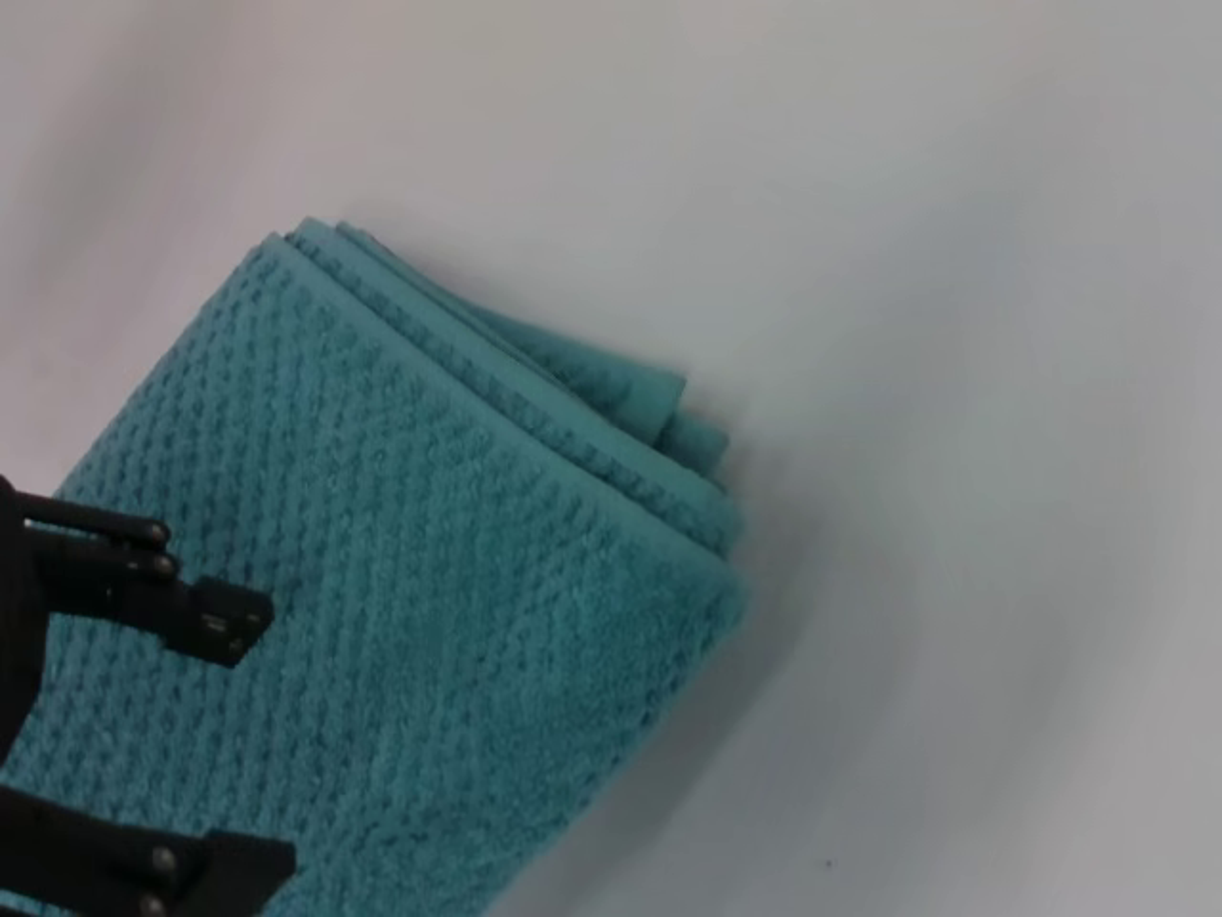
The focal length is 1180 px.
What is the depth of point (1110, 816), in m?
0.273
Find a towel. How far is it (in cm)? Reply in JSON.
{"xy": [438, 614], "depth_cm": 28.4}
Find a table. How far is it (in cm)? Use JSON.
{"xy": [957, 287], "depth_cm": 29.8}
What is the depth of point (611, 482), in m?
0.286
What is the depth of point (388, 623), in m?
0.284
